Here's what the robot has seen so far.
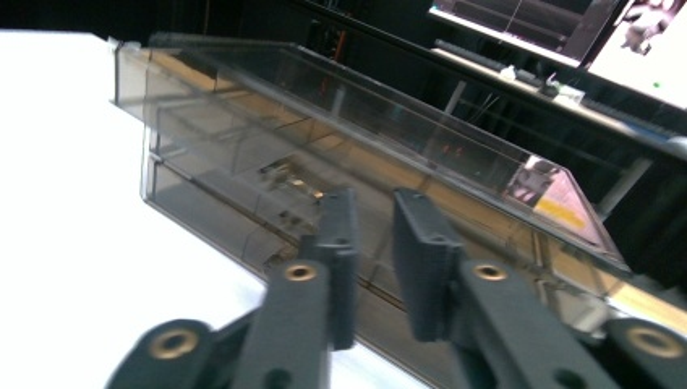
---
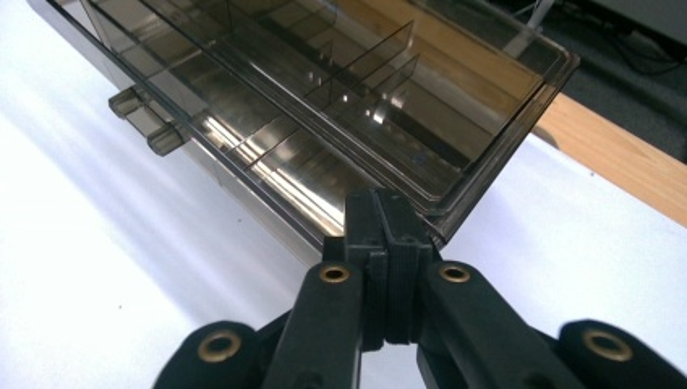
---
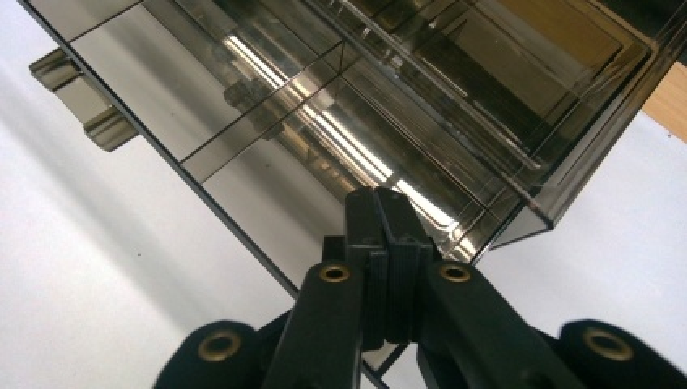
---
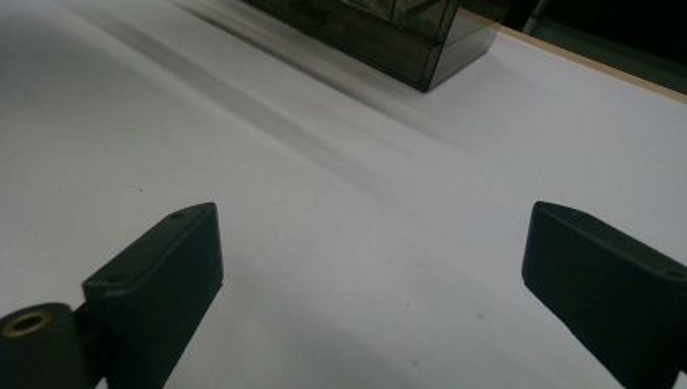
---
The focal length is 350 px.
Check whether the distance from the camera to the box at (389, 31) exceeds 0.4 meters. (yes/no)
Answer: no
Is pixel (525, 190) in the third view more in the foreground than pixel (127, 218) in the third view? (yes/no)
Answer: yes
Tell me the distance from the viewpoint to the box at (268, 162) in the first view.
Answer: 0.167 meters
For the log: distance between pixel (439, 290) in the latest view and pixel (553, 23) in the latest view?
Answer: 1.736 meters
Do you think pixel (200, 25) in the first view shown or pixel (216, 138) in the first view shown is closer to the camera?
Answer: pixel (216, 138) in the first view shown
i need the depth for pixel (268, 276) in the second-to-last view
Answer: 0.172 meters
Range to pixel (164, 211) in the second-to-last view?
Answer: 0.175 meters
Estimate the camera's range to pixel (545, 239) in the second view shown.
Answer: 0.239 meters
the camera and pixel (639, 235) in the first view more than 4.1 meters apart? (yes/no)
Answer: no
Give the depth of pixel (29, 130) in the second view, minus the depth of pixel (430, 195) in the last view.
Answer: 0.038 meters
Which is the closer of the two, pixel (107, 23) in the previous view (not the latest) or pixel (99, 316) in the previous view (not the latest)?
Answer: pixel (99, 316) in the previous view (not the latest)
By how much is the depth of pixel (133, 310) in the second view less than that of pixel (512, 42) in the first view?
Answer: 1.206 meters
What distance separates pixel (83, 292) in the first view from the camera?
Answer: 0.162 meters
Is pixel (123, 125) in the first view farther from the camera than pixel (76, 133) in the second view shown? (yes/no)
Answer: yes
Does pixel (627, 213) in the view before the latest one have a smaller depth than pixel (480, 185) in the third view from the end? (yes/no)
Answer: no
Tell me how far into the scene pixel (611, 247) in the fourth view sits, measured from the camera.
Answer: 0.069 meters
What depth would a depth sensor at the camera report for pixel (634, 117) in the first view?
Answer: 1.313 meters
